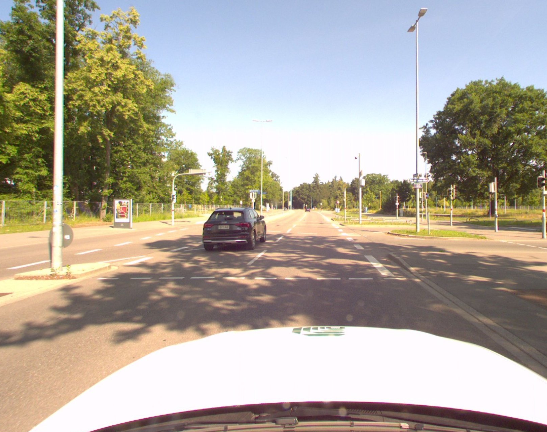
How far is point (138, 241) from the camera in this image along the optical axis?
17078 mm

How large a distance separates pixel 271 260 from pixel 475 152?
161 ft

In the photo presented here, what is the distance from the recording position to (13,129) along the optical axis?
1087 inches

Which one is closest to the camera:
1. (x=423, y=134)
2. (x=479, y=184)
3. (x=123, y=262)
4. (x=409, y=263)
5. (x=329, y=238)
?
(x=409, y=263)

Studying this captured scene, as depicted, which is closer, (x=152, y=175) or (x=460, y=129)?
(x=460, y=129)

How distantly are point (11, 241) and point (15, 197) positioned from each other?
14.5 m

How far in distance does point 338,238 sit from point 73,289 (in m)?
11.3

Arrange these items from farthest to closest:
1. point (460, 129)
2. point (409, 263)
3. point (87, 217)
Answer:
point (460, 129)
point (87, 217)
point (409, 263)

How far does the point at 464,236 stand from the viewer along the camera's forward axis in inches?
598

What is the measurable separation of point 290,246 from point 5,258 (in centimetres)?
960

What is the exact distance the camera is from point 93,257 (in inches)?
455

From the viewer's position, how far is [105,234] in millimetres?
23314

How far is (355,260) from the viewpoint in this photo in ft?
30.0

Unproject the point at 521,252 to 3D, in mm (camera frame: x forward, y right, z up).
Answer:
(9267, 7734, -1147)

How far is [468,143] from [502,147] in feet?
13.6

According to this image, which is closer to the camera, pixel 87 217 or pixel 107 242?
pixel 107 242

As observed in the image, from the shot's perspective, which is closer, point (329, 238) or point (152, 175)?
point (329, 238)

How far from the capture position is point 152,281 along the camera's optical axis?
23.4ft

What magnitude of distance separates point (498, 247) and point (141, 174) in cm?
4133

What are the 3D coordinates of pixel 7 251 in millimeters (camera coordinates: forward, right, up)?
(14489, -10341, -1373)

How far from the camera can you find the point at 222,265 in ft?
28.9

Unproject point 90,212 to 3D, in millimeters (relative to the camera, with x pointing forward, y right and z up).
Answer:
(37547, -18991, 457)

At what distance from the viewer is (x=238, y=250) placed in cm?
1125
